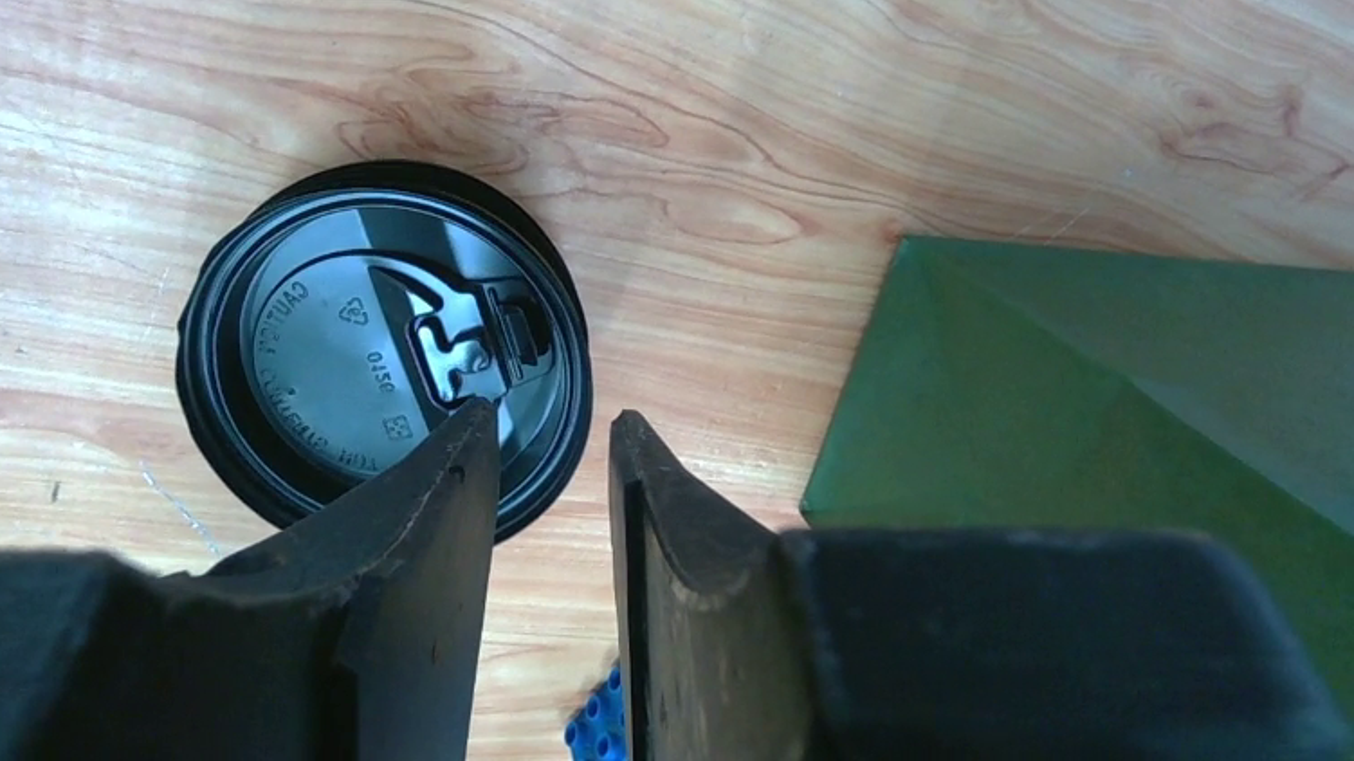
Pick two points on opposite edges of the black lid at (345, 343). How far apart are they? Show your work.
Real size ≈ 8.9 cm
Edges: (181, 333), (587, 360)
Apparent size = √((587 − 181)² + (360 − 333)²) = 407 px
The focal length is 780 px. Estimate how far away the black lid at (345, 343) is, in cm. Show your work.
Distance = focal length × real size ÷ apparent size = 780 × 8.9 ÷ 407 = 17.1 cm
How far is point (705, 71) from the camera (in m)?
0.20
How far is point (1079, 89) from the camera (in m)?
0.23
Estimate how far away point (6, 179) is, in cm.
17.2
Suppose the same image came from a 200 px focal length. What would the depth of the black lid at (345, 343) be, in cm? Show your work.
Distance = focal length × real size ÷ apparent size = 200 × 8.9 ÷ 407 = 4.4 cm
